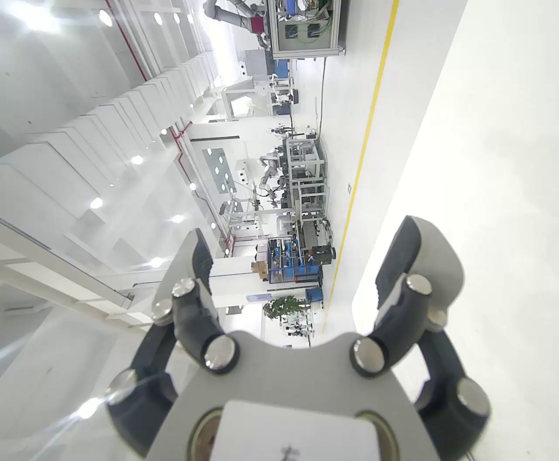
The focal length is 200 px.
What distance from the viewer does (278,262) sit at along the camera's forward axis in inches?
220.94

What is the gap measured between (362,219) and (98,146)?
4.46 m

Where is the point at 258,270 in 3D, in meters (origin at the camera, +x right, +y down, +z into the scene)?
(-1.077, 1.573, 5.582)

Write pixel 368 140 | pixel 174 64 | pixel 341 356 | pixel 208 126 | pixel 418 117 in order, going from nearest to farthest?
pixel 341 356 < pixel 418 117 < pixel 368 140 < pixel 174 64 < pixel 208 126

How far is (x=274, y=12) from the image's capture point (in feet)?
7.48

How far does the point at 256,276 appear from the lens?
5.75 metres

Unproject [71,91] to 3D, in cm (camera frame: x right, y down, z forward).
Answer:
(-395.5, -218.9, 340.4)

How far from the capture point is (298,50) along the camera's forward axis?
8.071 ft

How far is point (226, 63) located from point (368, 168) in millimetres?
6116

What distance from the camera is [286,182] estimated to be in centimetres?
453.7

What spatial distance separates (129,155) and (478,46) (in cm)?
515.0

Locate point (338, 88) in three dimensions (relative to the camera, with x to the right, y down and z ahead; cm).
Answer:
(63.3, -191.3, 292.2)

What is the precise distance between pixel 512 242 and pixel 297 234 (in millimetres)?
4592

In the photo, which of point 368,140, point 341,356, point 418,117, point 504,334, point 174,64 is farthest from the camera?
point 174,64

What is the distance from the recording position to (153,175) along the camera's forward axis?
15.752 ft

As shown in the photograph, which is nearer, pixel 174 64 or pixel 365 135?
pixel 365 135

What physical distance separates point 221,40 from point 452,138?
738.4 cm

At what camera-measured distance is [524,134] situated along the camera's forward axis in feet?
0.58

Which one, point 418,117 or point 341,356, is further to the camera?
point 418,117

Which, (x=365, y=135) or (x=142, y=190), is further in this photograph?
(x=142, y=190)

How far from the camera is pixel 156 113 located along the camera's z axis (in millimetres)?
4387

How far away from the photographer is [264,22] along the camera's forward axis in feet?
8.05

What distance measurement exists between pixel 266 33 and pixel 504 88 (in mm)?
3370
